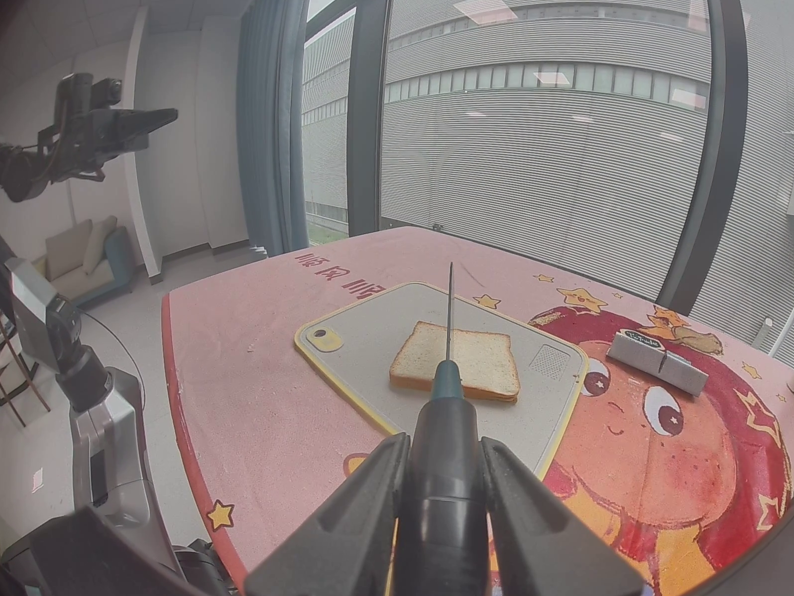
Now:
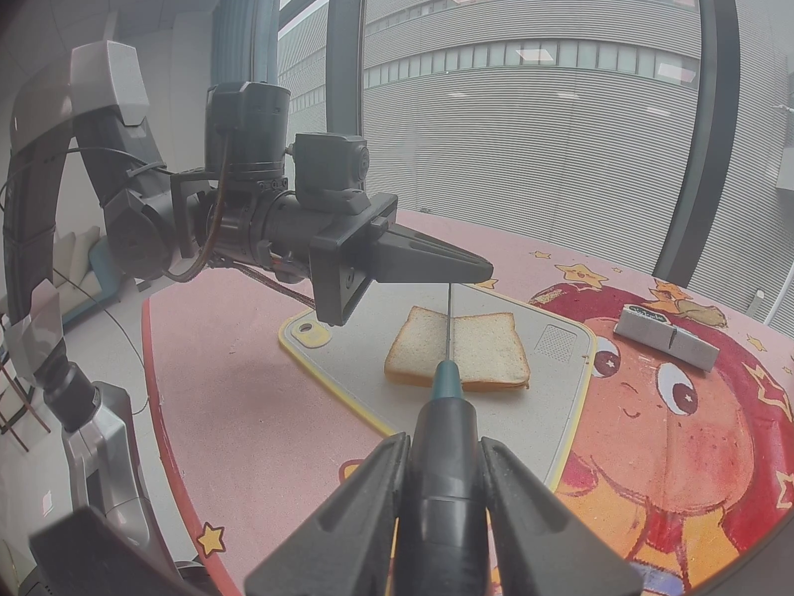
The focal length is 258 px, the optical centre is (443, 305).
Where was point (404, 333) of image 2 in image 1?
[409, 344]
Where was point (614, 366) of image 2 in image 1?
[603, 386]
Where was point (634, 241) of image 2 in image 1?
[641, 265]
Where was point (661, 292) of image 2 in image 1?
[659, 318]
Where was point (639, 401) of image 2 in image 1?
[624, 420]
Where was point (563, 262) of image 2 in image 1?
[565, 286]
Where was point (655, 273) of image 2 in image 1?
[659, 298]
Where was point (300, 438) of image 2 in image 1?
[310, 431]
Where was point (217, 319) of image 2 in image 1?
[237, 319]
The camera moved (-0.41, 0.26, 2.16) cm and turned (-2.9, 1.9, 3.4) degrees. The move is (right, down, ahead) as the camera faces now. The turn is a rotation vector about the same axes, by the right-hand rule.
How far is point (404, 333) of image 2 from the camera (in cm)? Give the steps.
Same point in image 1: (409, 344)
Lens distortion: small
Without the rotation = (409, 344) rotated by (2.9, -1.9, -3.4) degrees = (402, 333)
Shift in x = 402 − 404 = -2 px, too small to triangulate
Depth by eye ≈ 21.2 cm
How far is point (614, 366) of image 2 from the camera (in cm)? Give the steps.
Same point in image 1: (603, 386)
Lens distortion: too large to triangulate
Depth by eye ≈ 20.5 cm
